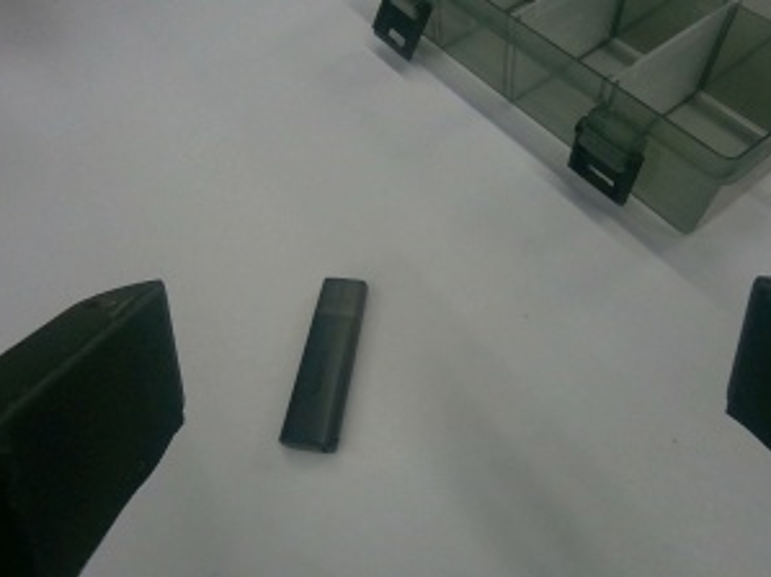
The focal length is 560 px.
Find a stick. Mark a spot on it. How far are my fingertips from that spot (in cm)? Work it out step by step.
Where the fingertips would meet: pixel (458, 341), depth ≈ 11.2 cm
Stick: pixel (326, 364), depth ≈ 18.4 cm
Forward = object depth − fingertip depth = 18.4 − 11.2 = 7.2 cm
Right of the fingertips ≈ -3.8 cm
Down from the fingertips ≈ 1.2 cm
Total distance = √(forward² + right² + down²) = √(7.2² + (-3.8)² + 1.2²) = 8.2 cm
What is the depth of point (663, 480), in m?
0.165
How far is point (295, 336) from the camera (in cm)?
19.9
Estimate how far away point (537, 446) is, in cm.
17.3
